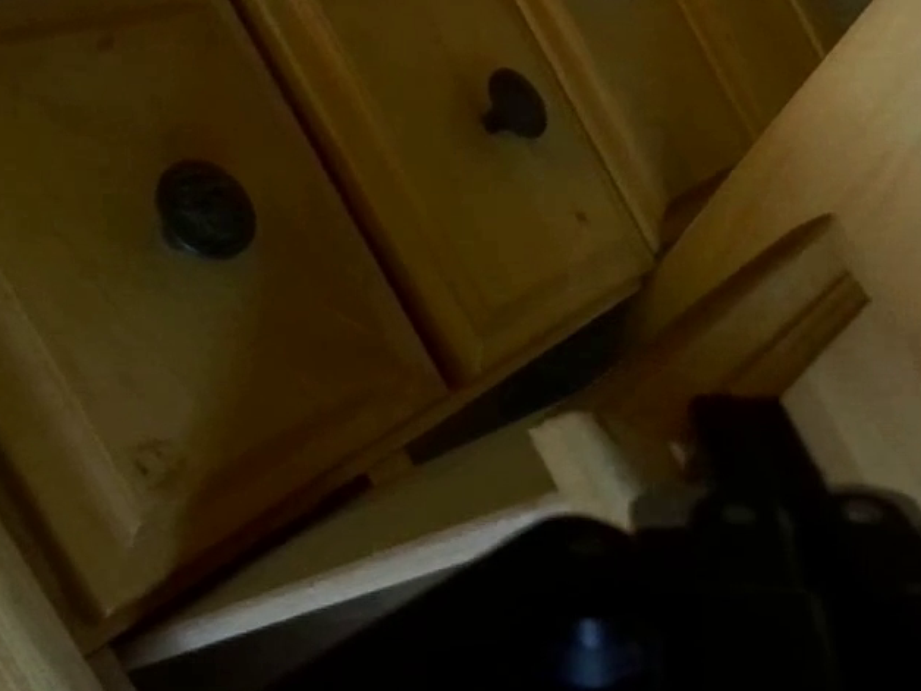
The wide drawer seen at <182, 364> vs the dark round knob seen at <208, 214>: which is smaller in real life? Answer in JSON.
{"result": "dark round knob"}
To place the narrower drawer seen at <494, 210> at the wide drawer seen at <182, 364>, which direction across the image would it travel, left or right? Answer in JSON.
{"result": "left"}
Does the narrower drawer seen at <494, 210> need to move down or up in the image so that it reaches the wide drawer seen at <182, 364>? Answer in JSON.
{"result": "down"}
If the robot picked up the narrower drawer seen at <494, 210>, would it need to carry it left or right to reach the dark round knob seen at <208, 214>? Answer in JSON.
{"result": "left"}
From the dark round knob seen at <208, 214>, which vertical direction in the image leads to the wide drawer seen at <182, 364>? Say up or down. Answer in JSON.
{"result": "down"}
